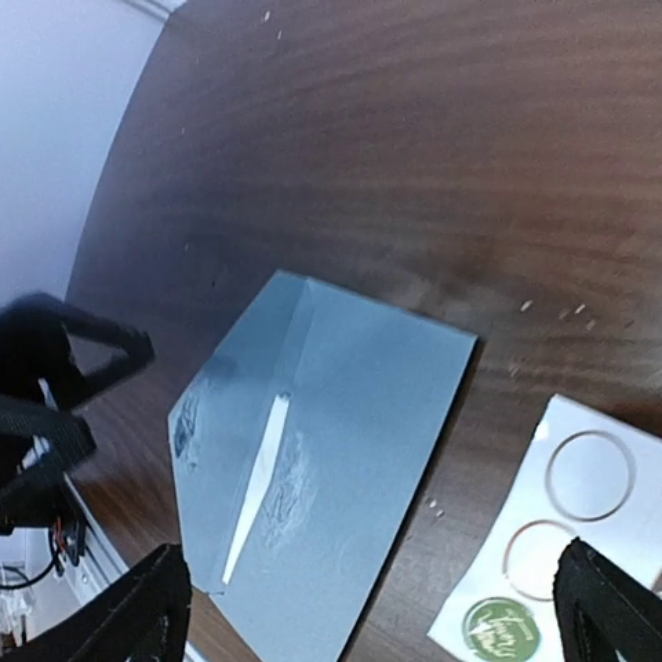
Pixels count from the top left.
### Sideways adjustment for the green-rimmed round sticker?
right by 52 millimetres

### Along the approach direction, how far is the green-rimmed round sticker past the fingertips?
30 millimetres

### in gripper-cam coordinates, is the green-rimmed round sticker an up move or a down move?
down

